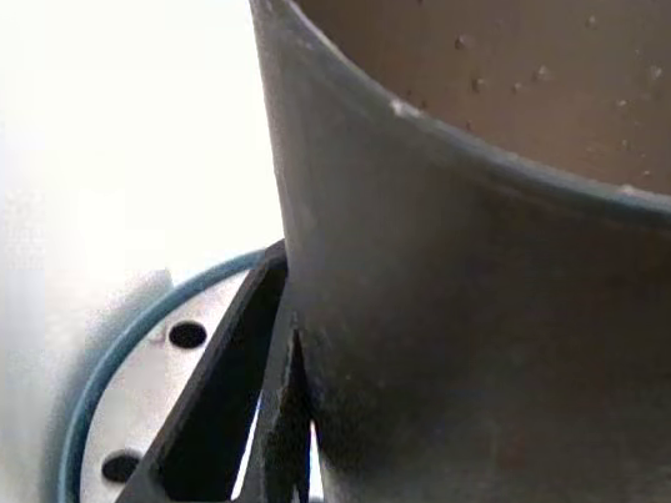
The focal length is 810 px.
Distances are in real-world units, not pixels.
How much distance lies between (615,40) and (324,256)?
0.083 m

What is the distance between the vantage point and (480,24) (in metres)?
0.149

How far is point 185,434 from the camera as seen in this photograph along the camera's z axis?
0.124 meters

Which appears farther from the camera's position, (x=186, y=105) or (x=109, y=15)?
(x=186, y=105)

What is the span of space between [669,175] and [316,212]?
0.288 ft

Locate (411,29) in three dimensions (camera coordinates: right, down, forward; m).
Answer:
(0.014, -0.039, 0.144)

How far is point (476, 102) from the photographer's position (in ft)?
0.518

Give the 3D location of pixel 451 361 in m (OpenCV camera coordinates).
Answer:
(0.013, 0.012, 0.090)

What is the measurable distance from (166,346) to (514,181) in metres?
0.141

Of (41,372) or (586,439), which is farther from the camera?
(41,372)

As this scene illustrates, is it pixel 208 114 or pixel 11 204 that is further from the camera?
pixel 208 114

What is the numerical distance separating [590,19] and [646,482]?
0.287 feet

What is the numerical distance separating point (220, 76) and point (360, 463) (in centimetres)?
25.5

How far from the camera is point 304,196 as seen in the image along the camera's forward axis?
0.307 feet

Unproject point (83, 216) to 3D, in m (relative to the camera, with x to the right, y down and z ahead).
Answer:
(-0.047, -0.006, 0.164)

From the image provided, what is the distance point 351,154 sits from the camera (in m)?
0.079

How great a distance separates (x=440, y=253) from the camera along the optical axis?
7.9 cm

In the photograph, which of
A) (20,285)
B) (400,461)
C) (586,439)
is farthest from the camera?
(20,285)

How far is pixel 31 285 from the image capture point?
0.484 feet

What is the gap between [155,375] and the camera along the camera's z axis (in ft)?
0.623

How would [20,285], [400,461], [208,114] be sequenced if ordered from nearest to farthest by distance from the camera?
[400,461] < [20,285] < [208,114]

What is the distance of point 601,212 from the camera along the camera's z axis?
66mm

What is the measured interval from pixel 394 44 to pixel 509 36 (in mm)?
23
